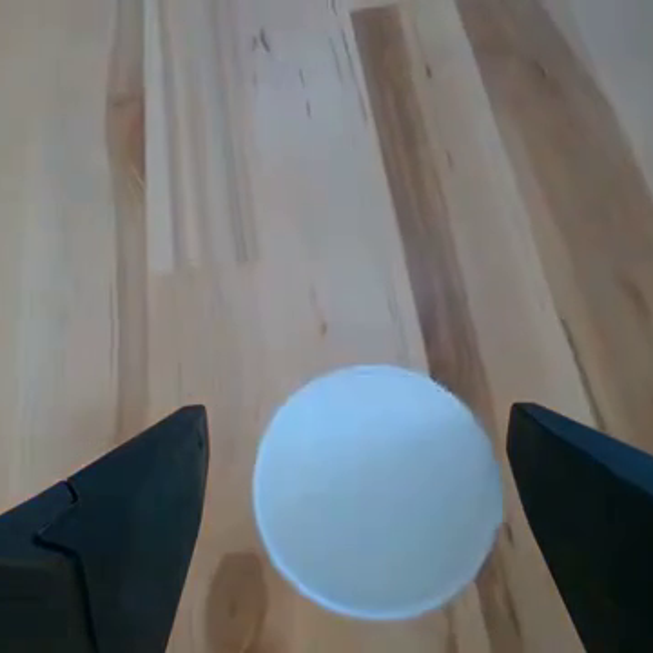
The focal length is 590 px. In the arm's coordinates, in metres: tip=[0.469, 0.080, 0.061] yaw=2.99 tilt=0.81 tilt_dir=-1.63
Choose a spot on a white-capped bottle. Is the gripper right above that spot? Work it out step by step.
White-capped bottle: at (376, 490)
Where the gripper would land: (369, 428)
Offset right in the image ≈ 0.001 m
Offset up in the image ≈ -0.012 m
Image right, in the arm's axes = (cos(yaw), sin(yaw)) = (cos(2.99), sin(2.99)) = (-0.989, 0.151)
Image up, in the arm's axes = (-sin(yaw), cos(yaw)) = (-0.151, -0.989)
Move = offset right * image right + offset up * image up = 0.001 * (-0.989, 0.151) + (-0.012) * (-0.151, -0.989) = (0.001, 0.012) m
Goal = tip + move = (0.469, 0.080) + (0.001, 0.012) = (0.470, 0.092) m
Distance to move = sqrt(0.001^2 + 0.012^2) = 0.012 m
Lined up (within 0.02 m)? 0.012 < 0.02, so yes
